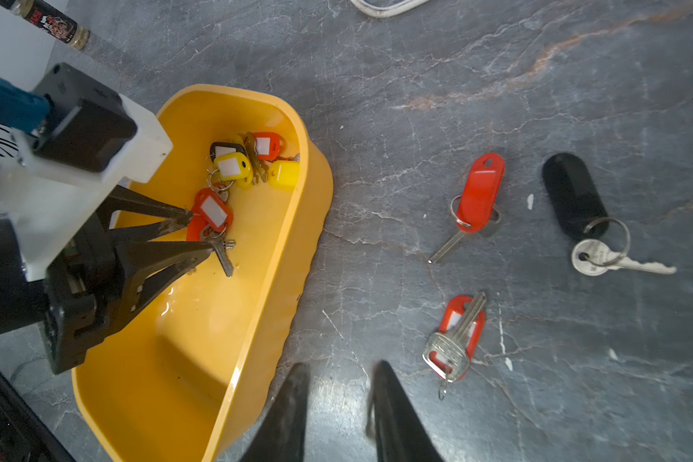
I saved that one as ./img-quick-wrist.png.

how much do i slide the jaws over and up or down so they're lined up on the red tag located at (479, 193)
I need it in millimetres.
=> right: 84 and up: 17
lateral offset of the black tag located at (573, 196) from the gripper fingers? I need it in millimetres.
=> right: 130
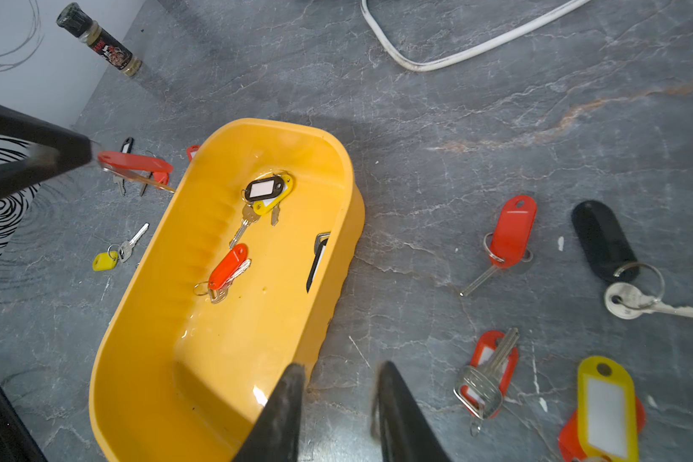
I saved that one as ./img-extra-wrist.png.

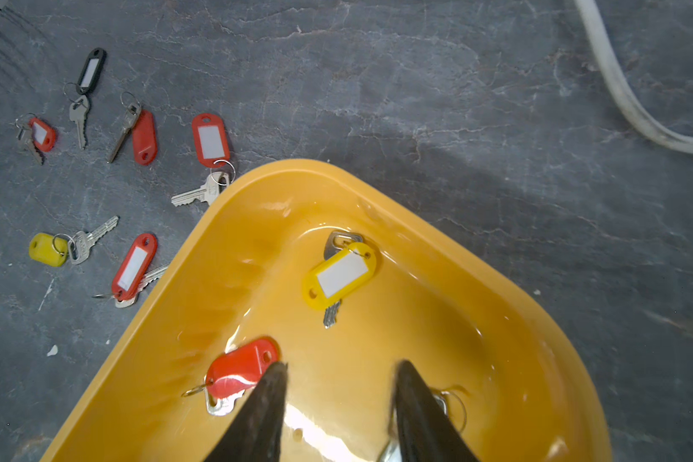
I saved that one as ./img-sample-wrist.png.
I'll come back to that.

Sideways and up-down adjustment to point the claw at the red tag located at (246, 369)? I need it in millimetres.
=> left: 58 and down: 70
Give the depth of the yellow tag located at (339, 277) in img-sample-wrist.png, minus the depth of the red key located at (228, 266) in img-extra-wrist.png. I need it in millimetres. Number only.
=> -112
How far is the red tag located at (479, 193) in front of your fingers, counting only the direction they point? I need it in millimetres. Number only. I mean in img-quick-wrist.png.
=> 97
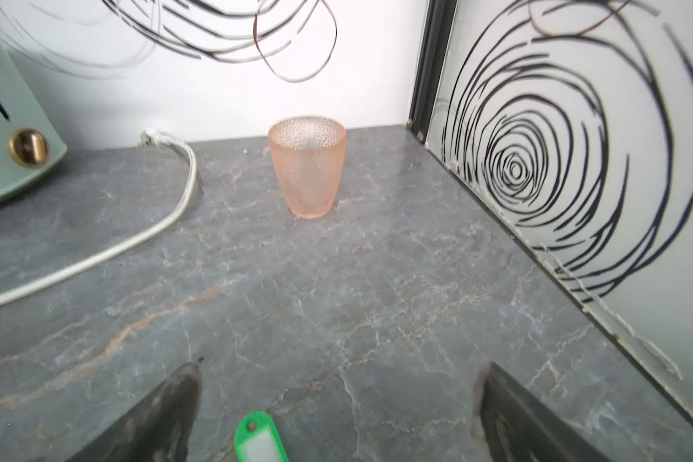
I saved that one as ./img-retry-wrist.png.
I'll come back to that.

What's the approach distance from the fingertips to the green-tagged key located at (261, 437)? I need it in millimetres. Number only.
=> 24
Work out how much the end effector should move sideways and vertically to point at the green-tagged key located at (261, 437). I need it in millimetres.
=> left: 44 and down: 88
